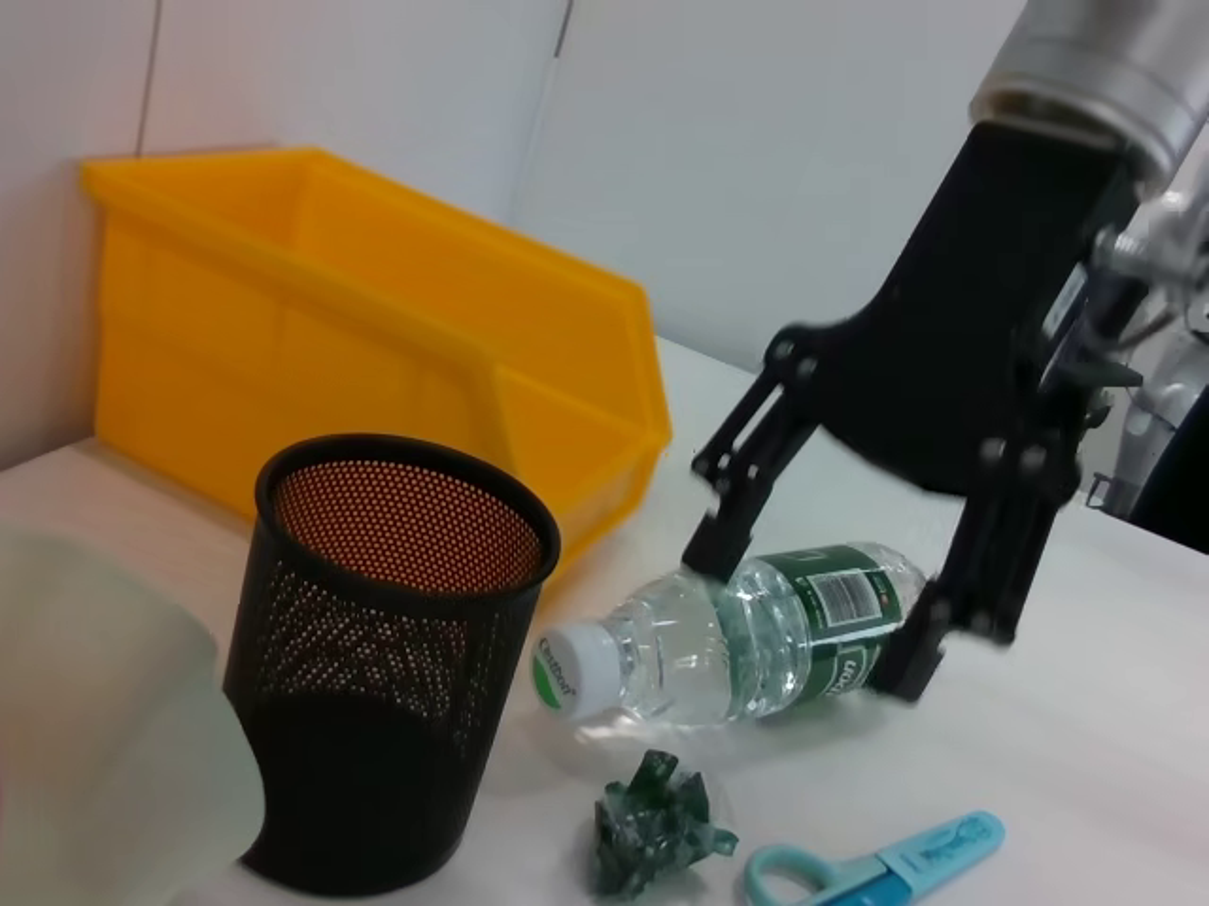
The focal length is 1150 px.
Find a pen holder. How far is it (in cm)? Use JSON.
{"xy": [388, 661], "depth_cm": 28.9}
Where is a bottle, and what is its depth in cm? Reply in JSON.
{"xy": [756, 635], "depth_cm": 41.8}
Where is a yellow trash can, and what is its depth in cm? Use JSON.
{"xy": [376, 319], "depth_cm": 40.3}
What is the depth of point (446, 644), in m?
0.29
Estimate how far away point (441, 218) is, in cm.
52.7
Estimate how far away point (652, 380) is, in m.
0.51
